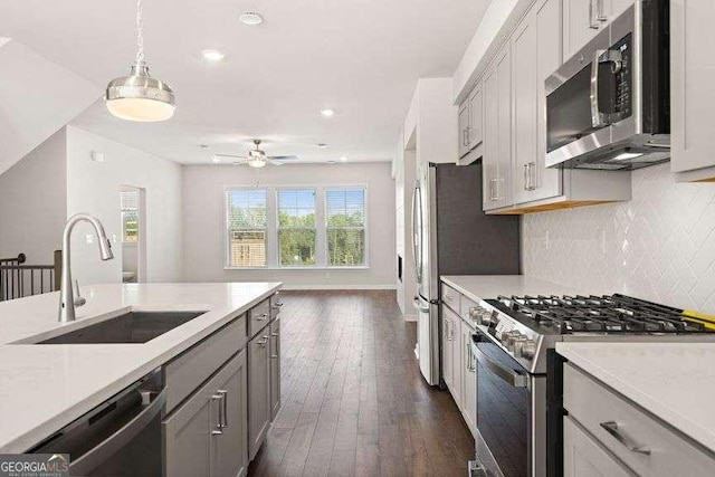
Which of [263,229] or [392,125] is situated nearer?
[392,125]

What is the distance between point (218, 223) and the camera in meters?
10.9

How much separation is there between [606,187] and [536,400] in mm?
1152

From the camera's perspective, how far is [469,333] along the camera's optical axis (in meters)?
2.79

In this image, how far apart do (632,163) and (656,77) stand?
682 millimetres

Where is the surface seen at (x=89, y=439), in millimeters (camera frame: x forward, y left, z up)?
(1004, 541, -406)

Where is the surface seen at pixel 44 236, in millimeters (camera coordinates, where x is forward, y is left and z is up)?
(6812, 4297, 31)

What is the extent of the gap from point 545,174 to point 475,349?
904 millimetres

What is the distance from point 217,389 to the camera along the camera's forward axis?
1.85m

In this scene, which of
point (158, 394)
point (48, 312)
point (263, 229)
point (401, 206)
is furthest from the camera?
point (263, 229)

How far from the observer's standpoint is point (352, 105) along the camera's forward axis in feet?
19.2

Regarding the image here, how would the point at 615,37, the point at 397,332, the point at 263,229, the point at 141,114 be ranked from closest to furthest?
the point at 615,37 → the point at 141,114 → the point at 397,332 → the point at 263,229

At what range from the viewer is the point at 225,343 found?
77.8 inches

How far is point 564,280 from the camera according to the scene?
299 cm

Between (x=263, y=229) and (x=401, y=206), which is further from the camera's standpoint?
(x=263, y=229)

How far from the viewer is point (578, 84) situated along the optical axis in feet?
6.26

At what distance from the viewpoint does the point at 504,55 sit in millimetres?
3105

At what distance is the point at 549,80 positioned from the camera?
2.18 meters

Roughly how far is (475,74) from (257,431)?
2905mm

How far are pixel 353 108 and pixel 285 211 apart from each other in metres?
5.04

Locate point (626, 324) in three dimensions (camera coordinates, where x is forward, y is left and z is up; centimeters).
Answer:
(163, -88, -28)

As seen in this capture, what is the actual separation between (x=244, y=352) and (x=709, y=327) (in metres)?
1.81

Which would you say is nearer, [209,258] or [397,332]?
[397,332]
